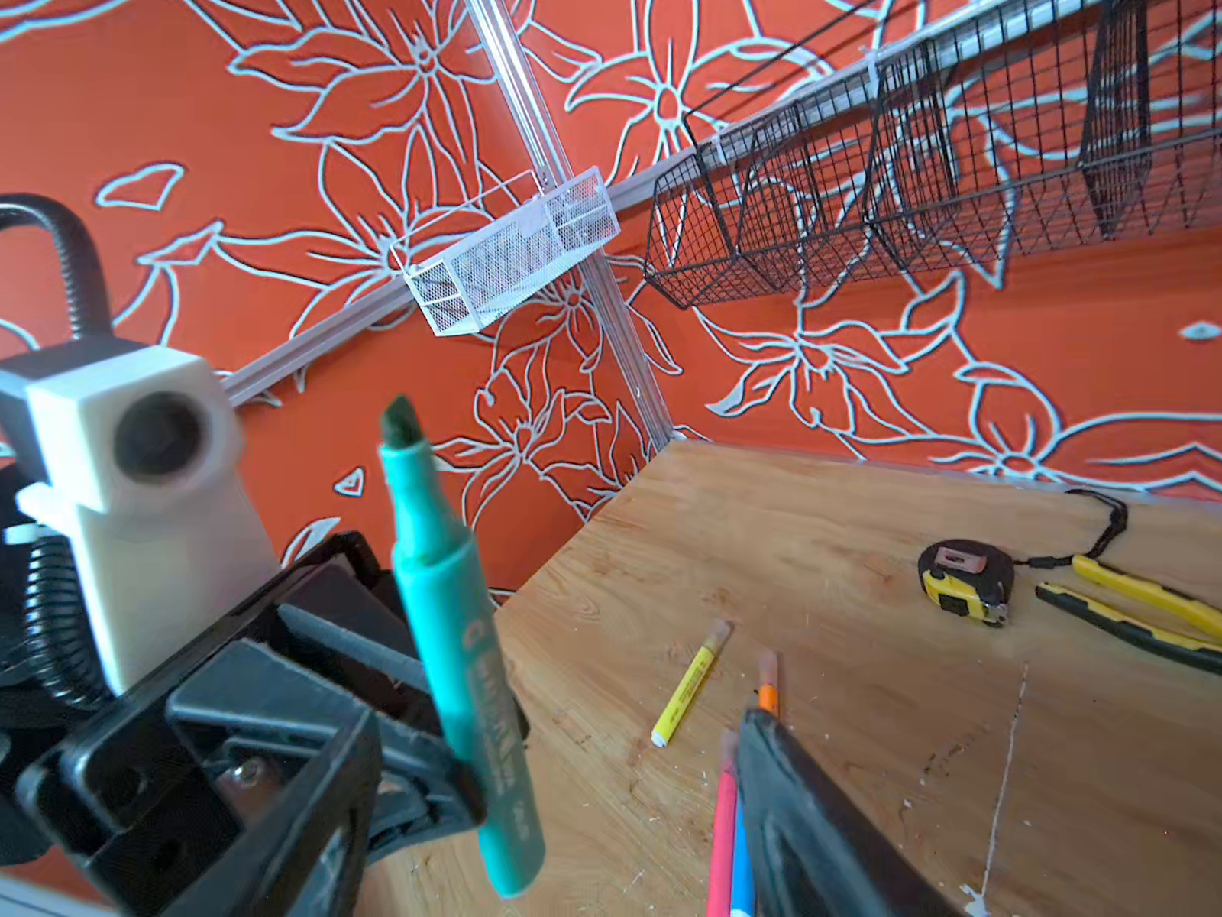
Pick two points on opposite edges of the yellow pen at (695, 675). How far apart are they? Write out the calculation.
Physical size ≈ 13.8 cm
Edges: (655, 746), (727, 621)
Size in pixels = sqrt((727 - 655)^2 + (746 - 621)^2) = 144 px
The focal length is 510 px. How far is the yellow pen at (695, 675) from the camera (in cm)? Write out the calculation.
Distance = focal length * physical size / size in pixels = 510 * 13.8 / 144 = 48.9 cm
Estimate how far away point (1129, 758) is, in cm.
32.0
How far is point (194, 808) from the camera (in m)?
0.131
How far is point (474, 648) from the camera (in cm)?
9.6
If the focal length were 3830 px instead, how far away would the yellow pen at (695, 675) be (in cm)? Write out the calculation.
Distance = focal length * physical size / size in pixels = 3830 * 13.8 / 144 = 367.0 cm
